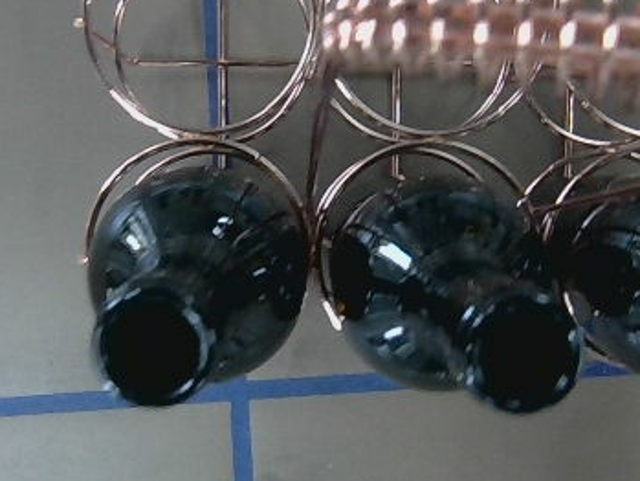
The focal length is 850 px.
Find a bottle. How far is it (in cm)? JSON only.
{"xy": [235, 252], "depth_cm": 24.7}
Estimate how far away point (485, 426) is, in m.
0.436
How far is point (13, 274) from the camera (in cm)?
42.6
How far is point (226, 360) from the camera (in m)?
0.269
